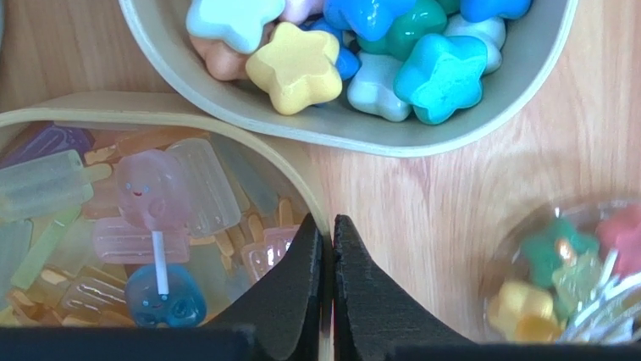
How far is the point at 190,176 from where the picture was taken? [mm] 161 millimetres, roughly.
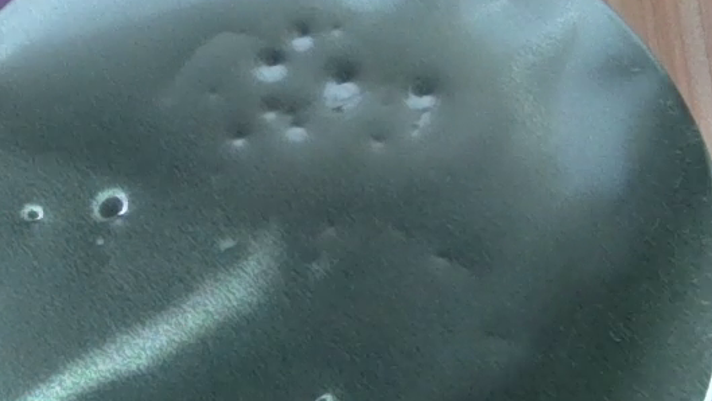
How far is the point at 483,96 from where the picture was taken? [mm] 86 millimetres, roughly.
